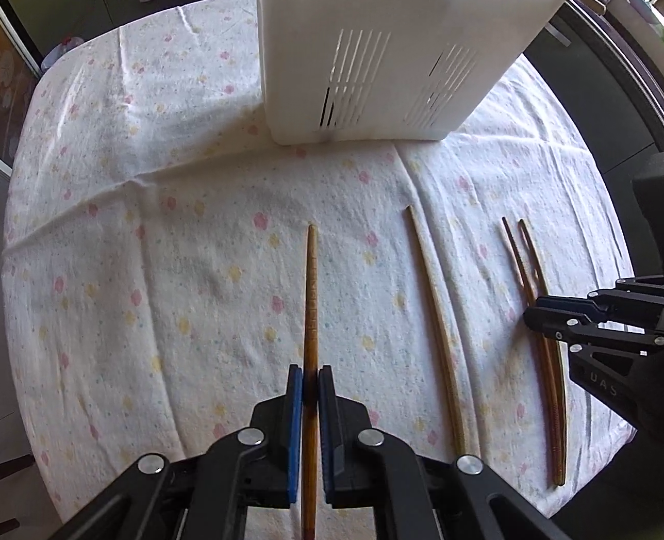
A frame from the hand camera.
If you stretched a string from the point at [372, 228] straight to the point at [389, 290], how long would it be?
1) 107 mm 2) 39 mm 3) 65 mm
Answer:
2
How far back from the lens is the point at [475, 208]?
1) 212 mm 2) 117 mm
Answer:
1
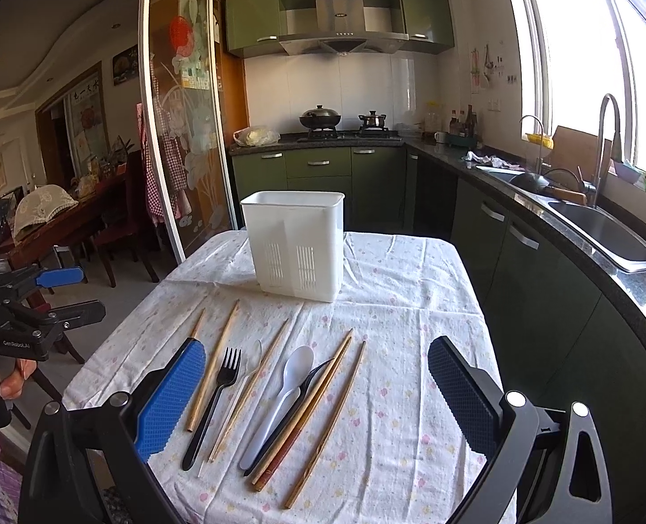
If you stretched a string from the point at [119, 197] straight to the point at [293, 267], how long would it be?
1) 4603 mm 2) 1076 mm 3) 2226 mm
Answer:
3
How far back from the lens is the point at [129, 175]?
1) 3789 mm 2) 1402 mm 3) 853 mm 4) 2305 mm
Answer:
2
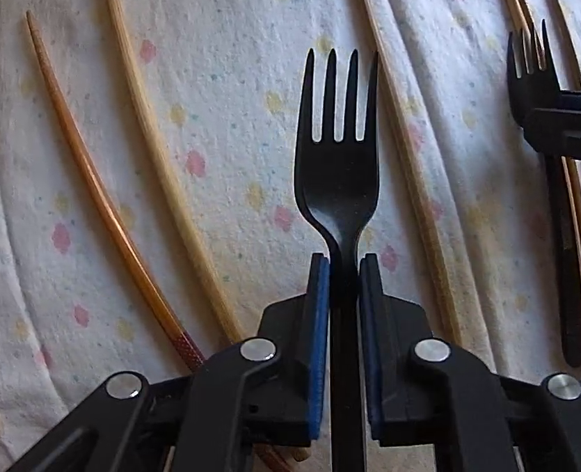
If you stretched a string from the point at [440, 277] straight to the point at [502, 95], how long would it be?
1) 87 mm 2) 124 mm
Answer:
1
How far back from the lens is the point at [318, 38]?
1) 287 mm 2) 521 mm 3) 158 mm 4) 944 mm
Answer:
3
